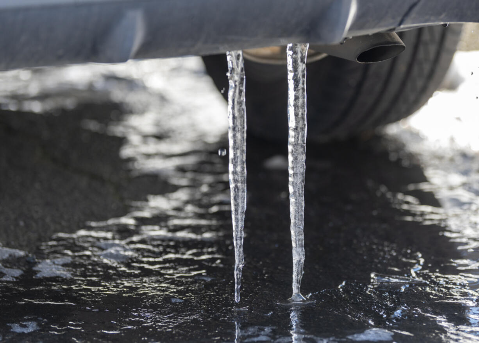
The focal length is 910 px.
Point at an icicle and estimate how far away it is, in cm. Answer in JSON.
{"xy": [298, 155], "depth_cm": 107.8}
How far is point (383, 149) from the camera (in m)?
1.730
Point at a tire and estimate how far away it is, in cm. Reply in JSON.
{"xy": [347, 88], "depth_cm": 153.2}
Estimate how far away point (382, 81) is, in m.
1.523
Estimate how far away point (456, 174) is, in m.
1.564
